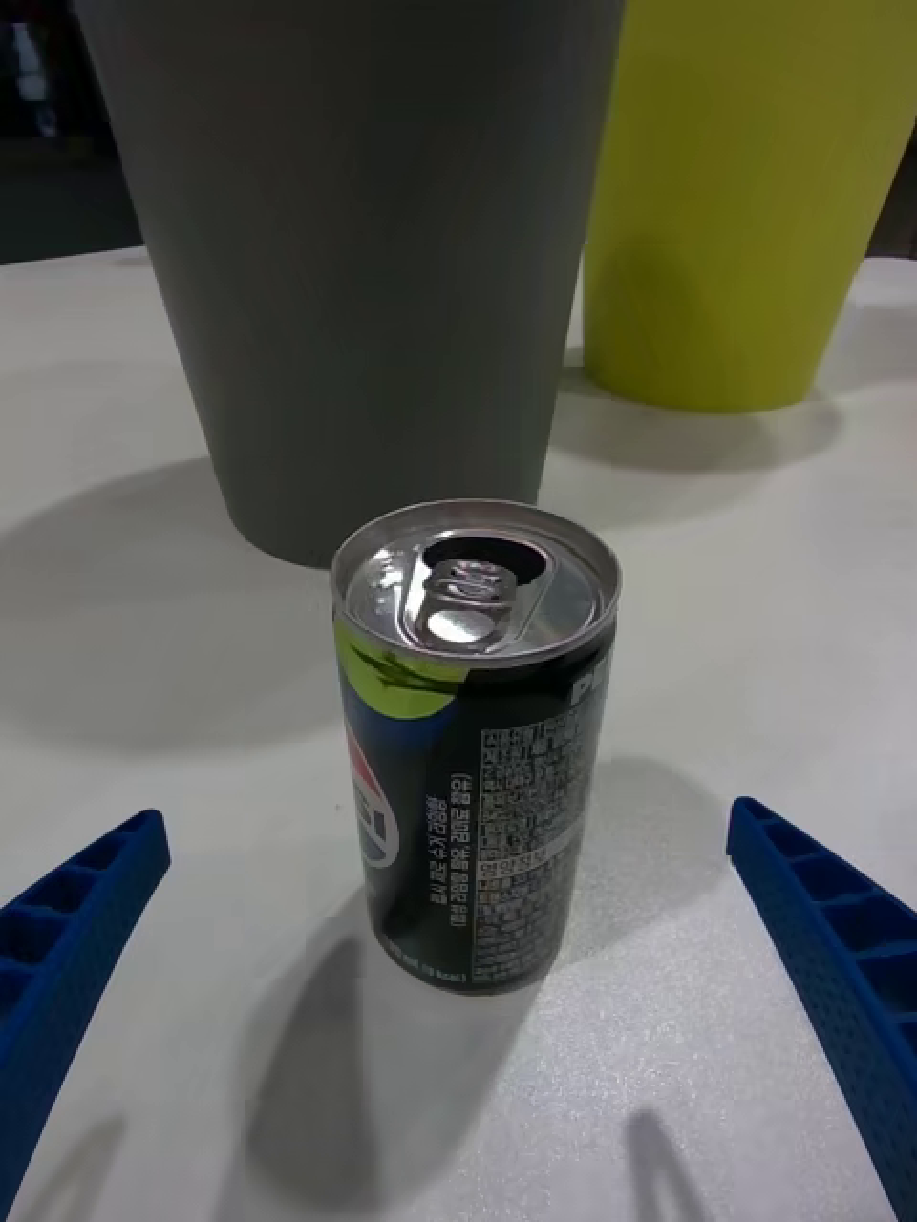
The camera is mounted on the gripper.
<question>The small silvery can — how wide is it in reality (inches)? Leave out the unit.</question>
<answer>1.9</answer>
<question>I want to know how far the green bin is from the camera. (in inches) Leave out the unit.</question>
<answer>15.3</answer>
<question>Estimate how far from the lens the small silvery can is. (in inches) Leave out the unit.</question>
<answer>5.0</answer>
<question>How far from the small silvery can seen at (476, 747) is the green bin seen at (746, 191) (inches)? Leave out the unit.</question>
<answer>15.2</answer>
